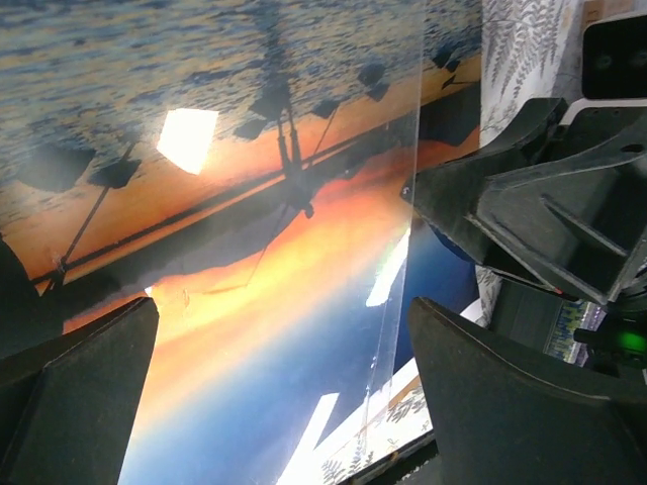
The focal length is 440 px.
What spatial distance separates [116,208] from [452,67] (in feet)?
0.667

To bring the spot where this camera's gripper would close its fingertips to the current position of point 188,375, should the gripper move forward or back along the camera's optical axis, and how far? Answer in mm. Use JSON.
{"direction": "forward", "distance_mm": 30}

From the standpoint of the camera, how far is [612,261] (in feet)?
0.635

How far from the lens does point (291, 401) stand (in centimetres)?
23.2

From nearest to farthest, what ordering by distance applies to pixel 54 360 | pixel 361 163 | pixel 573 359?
pixel 54 360 < pixel 361 163 < pixel 573 359

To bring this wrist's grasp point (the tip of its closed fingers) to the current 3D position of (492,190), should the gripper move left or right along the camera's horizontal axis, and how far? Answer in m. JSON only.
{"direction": "right", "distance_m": 0.076}

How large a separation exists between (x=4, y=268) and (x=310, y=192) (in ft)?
0.406

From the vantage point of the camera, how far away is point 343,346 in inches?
9.96

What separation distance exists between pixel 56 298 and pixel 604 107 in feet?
0.883

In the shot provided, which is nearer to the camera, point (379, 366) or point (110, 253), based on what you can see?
point (110, 253)

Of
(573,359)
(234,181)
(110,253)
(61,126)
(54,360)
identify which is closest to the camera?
(54,360)

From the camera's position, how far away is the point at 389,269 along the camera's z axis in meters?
0.265

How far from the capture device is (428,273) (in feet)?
0.985

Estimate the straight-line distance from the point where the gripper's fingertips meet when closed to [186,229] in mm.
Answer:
47

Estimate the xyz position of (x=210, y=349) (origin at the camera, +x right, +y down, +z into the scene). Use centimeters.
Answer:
(-4.9, 4.6, 18.3)

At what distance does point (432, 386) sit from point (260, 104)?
11.9cm

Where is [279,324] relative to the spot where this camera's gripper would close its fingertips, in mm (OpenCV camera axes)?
(-8, 20, 62)

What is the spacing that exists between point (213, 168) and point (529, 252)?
13.0 centimetres

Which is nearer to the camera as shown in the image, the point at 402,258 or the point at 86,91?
the point at 86,91

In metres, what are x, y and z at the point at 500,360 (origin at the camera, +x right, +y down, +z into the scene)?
(0.036, 0.024, 0.091)

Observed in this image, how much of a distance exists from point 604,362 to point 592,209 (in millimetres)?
150

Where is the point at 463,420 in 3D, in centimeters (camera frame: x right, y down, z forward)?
(3.3, 4.3, 10.6)

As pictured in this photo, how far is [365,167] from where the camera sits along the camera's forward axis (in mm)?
225

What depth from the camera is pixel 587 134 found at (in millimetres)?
235

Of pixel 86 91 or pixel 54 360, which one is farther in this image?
pixel 86 91

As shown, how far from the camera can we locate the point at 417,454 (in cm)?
38.5

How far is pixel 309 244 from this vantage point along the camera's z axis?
0.210 m
